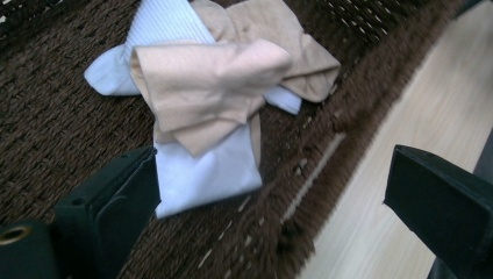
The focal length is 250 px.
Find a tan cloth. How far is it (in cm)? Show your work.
Position in the image: (202, 83)
Edges: (210, 45), (214, 143)
Apparent span = √((214 - 210)² + (143 - 45)²) = 98 px
True span ≈ 6.9 cm
Distance from the camera = focal length · true span / apparent span = 250 · 6.9 / 98 = 17.6 cm
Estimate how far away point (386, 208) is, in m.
0.249
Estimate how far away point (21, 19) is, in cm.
20.8
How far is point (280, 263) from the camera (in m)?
0.114
